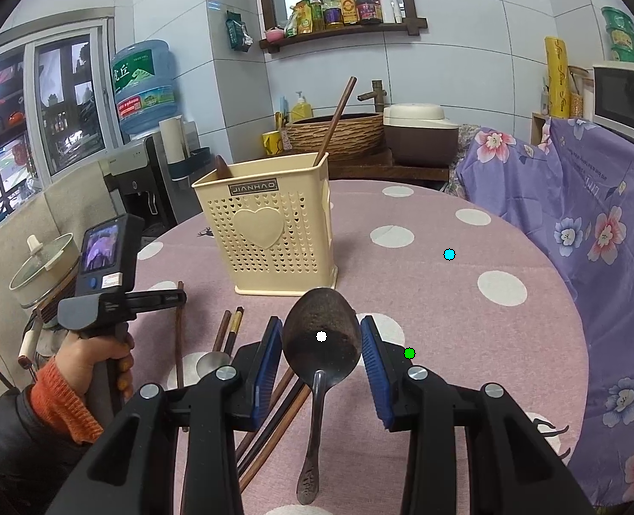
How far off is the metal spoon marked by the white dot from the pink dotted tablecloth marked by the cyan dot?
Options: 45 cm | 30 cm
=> 30 cm
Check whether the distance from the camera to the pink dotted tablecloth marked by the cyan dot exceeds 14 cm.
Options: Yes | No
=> Yes
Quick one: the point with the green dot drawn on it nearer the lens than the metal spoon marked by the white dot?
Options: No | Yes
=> No
